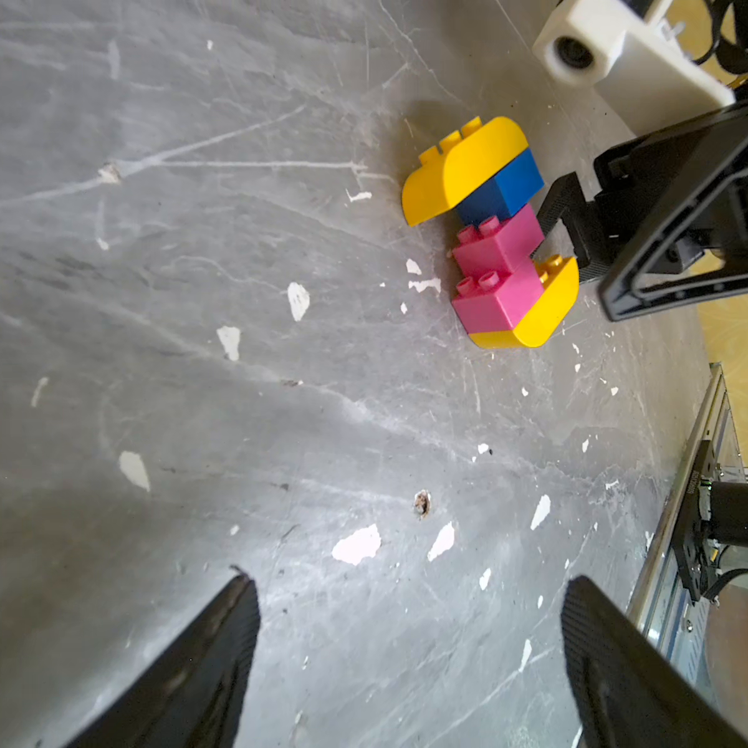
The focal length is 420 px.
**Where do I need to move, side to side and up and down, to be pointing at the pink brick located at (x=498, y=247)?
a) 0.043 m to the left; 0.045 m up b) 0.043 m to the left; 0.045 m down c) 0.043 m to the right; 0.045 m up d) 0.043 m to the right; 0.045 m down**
c)

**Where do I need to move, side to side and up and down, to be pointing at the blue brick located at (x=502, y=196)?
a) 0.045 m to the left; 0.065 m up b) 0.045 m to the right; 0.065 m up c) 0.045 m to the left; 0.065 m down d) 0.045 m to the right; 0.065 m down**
b)

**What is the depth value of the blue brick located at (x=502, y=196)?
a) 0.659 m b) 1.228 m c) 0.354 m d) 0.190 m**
d)

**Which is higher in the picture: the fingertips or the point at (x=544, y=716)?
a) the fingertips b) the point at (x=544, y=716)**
a)

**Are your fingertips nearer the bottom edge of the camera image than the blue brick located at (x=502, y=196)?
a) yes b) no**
a)

